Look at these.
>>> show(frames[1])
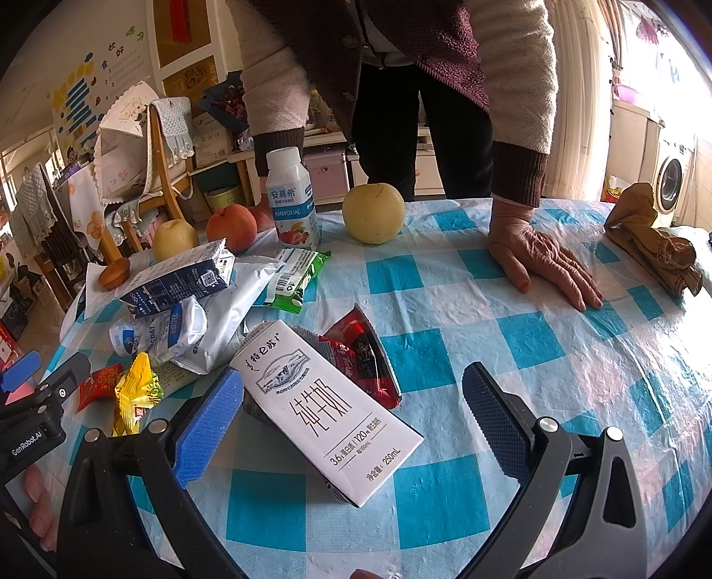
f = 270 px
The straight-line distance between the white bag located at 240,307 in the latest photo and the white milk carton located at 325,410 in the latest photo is 5 inches.
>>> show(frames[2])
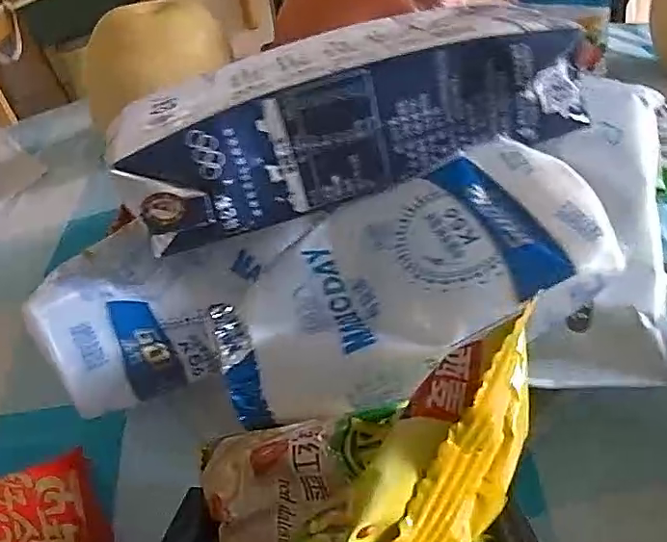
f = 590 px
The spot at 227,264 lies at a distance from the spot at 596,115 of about 5 inches.
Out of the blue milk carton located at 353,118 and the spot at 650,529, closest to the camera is the spot at 650,529.
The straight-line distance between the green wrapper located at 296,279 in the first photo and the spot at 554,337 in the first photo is 10 inches.
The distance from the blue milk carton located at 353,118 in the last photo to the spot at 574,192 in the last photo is 2 inches.
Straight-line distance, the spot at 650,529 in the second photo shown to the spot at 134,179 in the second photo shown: 6 inches.
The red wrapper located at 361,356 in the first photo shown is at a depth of 7 inches.
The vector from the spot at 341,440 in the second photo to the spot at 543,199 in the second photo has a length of 3 inches.
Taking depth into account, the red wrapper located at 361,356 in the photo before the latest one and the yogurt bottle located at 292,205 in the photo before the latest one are 8 inches apart.
